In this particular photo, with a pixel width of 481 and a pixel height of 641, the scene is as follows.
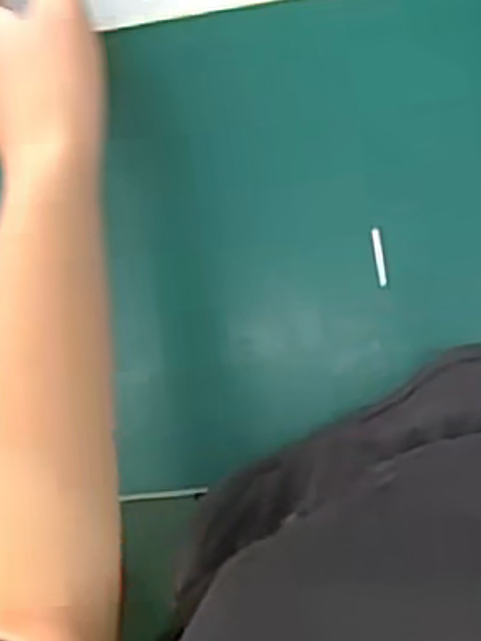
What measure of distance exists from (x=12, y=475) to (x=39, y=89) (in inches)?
7.37

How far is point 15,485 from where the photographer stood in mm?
444

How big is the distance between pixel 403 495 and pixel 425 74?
0.289 metres

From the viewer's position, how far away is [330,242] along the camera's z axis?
670mm

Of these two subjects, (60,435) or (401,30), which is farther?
(401,30)

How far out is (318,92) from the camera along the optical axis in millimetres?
656

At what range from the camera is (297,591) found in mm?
374

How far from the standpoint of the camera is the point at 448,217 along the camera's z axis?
656mm

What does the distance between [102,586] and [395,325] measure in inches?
11.21

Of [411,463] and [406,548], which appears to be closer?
[406,548]

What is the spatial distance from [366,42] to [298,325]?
173 mm

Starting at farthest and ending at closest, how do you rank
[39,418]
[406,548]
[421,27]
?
[421,27] → [39,418] → [406,548]

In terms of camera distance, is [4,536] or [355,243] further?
[355,243]

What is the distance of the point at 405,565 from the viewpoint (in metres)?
0.386

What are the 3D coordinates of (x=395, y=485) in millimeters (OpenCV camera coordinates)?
(66, 70, 464)

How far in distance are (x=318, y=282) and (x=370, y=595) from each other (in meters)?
0.328

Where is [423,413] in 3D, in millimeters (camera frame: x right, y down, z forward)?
(95, 49, 568)

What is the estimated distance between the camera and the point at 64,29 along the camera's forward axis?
0.532 metres

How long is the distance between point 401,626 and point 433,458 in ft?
0.525

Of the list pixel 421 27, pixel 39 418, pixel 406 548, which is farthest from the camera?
pixel 421 27

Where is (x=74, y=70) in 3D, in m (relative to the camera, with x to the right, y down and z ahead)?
(-0.080, -0.119, 0.527)

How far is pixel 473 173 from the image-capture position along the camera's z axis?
2.130ft

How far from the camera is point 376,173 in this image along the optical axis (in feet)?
2.156
